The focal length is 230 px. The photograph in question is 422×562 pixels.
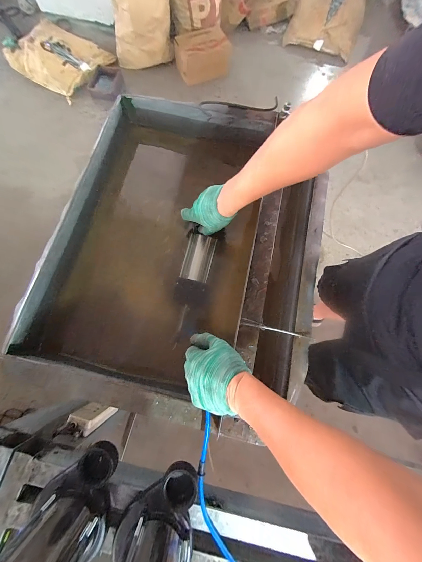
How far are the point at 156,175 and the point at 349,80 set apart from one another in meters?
0.566

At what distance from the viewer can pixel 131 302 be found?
2.246ft

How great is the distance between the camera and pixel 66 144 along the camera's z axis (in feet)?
5.105

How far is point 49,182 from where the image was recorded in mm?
1446

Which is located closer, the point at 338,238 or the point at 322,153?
the point at 322,153

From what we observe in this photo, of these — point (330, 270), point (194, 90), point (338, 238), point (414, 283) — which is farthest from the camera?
point (194, 90)

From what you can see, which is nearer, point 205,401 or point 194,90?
point 205,401

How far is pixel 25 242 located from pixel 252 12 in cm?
239.8

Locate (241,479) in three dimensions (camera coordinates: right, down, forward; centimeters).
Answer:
(14.5, 94.1, 110.9)

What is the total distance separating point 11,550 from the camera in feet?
0.887

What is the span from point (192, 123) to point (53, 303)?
625mm

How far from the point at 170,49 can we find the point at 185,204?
181.5cm

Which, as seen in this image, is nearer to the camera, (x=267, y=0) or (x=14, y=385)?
(x=14, y=385)

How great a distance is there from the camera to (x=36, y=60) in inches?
63.88

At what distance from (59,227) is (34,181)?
129.0 cm

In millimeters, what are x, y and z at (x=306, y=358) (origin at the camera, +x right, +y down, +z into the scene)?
(194, 156, 469)

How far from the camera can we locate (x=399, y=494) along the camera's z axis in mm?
181

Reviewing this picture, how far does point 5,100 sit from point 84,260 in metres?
1.807

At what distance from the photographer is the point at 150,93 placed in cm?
167.9

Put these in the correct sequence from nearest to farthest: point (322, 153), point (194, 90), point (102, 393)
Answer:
point (322, 153) < point (102, 393) < point (194, 90)

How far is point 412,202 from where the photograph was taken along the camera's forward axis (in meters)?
1.551

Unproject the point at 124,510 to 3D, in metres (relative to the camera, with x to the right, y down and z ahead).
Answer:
(-0.140, 0.373, 0.379)

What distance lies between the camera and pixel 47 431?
495mm
